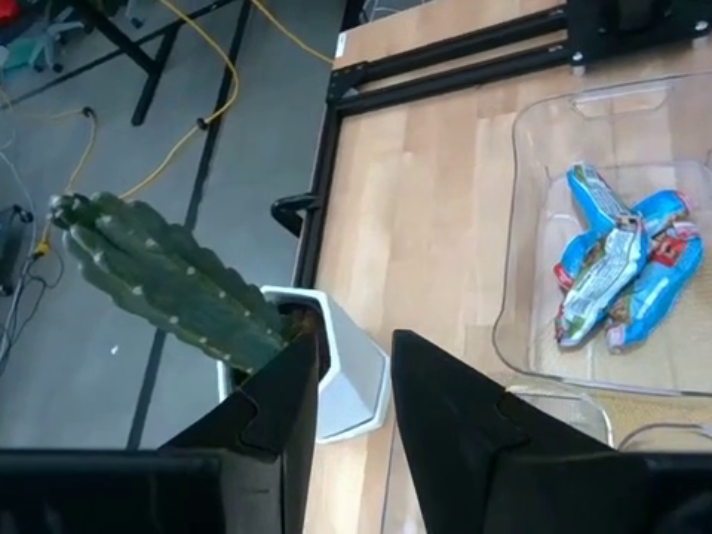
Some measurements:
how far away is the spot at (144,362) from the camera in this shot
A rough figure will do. 196 centimetres
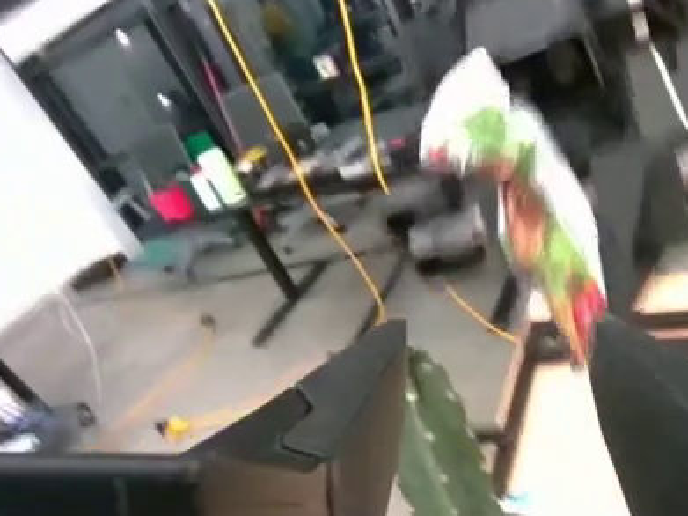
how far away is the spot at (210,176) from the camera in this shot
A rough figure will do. 272 centimetres
